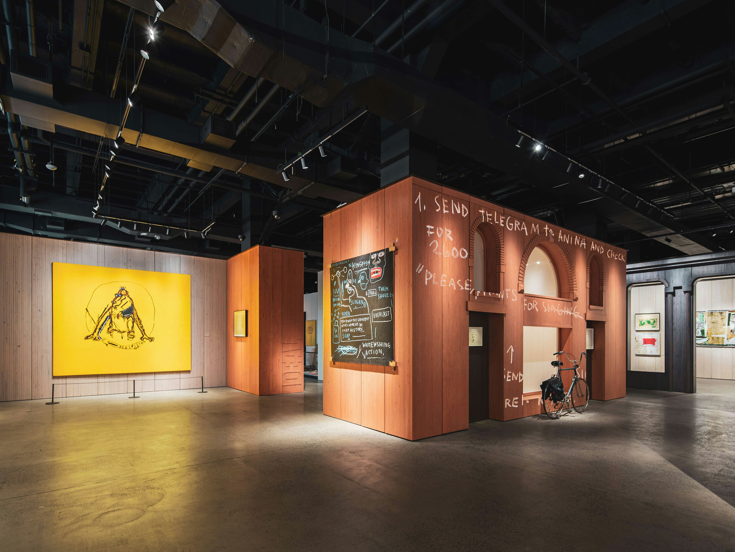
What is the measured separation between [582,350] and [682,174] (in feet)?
13.6

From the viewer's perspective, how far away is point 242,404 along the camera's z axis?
8.66 meters

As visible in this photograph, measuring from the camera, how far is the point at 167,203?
1279 centimetres

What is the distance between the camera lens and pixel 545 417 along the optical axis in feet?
24.2

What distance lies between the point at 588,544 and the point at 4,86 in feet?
26.3

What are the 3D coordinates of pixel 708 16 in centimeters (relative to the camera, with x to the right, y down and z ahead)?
(438, -333, 517)

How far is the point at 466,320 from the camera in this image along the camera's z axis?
21.2 ft

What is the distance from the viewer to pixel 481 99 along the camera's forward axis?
6.63 metres

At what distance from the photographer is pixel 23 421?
279 inches

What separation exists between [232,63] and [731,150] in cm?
951

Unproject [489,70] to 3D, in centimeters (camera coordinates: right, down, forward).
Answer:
(198, -331, 656)

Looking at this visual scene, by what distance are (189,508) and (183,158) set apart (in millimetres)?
6527

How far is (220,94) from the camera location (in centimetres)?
670

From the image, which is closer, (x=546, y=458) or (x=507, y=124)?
(x=546, y=458)

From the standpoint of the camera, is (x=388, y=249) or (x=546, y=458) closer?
(x=546, y=458)

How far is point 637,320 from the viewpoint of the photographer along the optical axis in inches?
489

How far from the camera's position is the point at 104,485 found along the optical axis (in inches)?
161

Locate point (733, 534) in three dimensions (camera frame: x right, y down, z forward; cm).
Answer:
(280, 198, 308)

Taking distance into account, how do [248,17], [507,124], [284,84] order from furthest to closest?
[507,124] > [284,84] > [248,17]

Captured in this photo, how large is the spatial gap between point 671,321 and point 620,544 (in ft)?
35.7

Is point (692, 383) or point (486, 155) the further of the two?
point (692, 383)

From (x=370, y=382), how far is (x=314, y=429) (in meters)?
1.13

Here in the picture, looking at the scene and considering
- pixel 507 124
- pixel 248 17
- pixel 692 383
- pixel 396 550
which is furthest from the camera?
pixel 692 383
